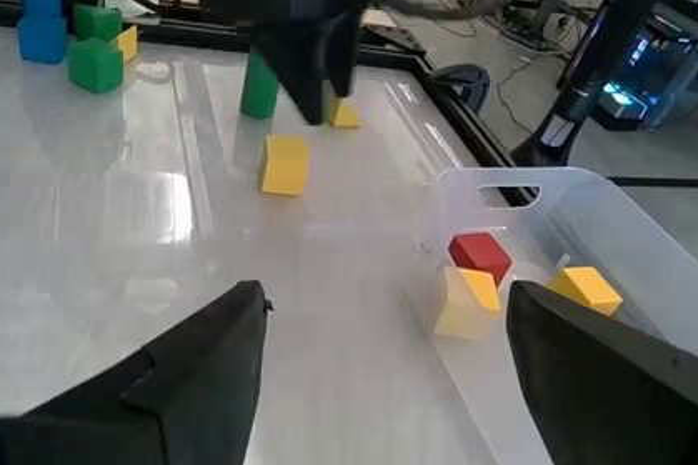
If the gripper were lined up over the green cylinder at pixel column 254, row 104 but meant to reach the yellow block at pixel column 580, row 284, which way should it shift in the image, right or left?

Right.

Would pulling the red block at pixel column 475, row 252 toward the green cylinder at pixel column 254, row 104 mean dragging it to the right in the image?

No.

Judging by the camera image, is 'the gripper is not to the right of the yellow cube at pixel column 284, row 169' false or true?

False.

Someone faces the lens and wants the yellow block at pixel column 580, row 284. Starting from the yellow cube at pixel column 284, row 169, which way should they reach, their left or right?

Left.

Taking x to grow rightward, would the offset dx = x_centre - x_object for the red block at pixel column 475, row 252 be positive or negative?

Negative.

